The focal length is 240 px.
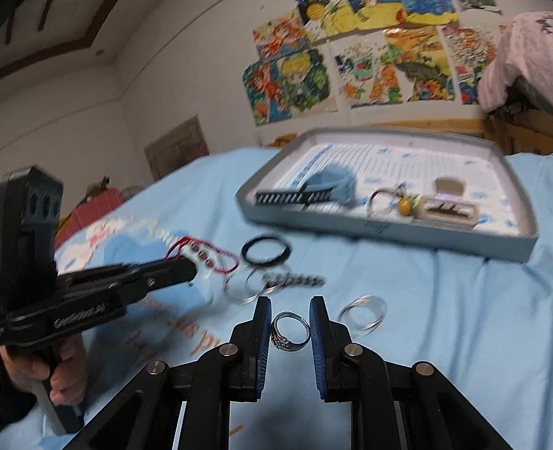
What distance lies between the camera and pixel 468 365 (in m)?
0.079

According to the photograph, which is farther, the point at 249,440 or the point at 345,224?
the point at 345,224

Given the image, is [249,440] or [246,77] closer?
[249,440]

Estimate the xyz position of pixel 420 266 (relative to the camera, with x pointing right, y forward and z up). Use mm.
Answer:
(125, 180, -34)

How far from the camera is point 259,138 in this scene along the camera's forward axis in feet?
4.470

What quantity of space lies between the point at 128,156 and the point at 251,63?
1.782m

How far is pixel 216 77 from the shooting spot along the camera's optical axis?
129.0 centimetres

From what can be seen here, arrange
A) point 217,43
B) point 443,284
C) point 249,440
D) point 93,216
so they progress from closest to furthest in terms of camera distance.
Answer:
point 249,440 → point 443,284 → point 217,43 → point 93,216

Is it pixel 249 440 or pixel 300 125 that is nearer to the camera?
pixel 249 440

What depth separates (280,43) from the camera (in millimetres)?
994

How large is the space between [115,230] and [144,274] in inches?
12.46

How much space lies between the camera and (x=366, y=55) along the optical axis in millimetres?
834

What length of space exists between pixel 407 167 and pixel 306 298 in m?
0.247

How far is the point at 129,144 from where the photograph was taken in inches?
85.42

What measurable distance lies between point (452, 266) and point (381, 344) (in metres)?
0.098

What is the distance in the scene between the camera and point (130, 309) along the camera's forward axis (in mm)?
213

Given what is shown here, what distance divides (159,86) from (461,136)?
2063 mm

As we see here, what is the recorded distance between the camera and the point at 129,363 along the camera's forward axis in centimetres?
14.9

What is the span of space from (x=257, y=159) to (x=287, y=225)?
19.5 centimetres

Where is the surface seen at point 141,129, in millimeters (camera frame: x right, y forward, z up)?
(-1322, 1967, 949)

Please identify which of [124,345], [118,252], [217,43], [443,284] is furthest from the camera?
[217,43]

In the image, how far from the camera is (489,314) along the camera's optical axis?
9.9 centimetres

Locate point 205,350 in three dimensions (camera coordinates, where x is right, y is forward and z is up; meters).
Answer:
(-0.054, 0.154, -0.091)
